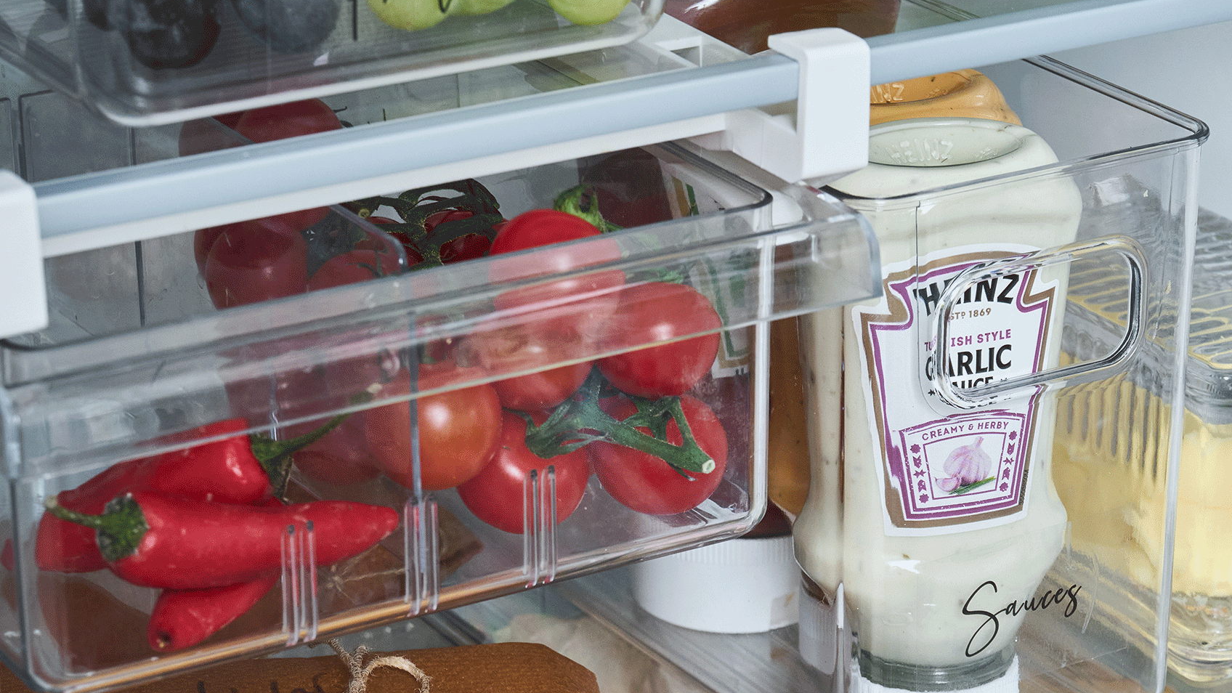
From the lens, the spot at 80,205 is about 0.642 m away.
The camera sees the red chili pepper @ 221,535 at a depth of 0.706 m.
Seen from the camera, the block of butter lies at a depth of 0.914 m.
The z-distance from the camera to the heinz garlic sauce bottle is 0.803 m.
